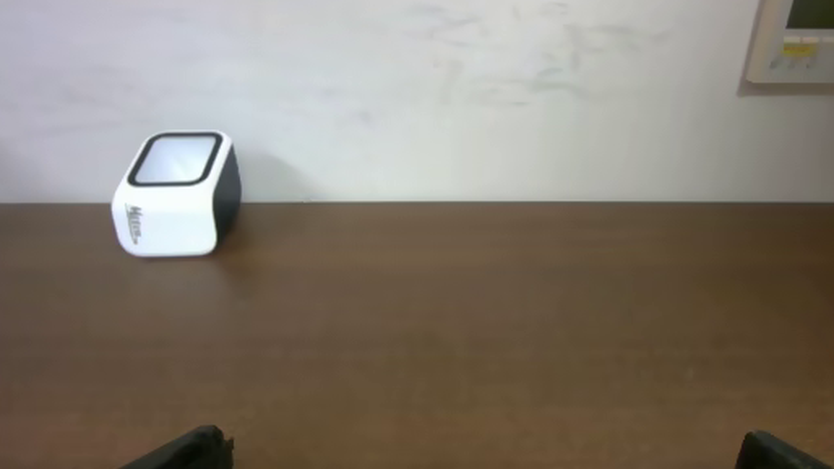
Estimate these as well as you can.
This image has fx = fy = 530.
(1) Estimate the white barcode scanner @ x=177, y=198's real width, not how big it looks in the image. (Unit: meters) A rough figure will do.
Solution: About 0.12 meters across.
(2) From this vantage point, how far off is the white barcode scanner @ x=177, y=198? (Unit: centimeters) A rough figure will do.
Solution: About 48 centimeters.
